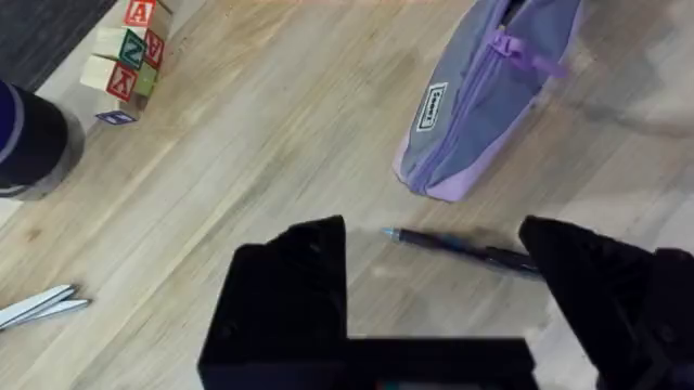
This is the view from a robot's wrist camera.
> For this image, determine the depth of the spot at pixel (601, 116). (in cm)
34.3 centimetres
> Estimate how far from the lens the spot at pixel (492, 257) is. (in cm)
33.5 centimetres
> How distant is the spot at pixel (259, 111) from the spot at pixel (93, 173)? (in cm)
19.2 centimetres
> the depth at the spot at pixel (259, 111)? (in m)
0.398 metres
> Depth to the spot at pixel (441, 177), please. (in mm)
316 millimetres
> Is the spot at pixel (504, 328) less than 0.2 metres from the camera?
no
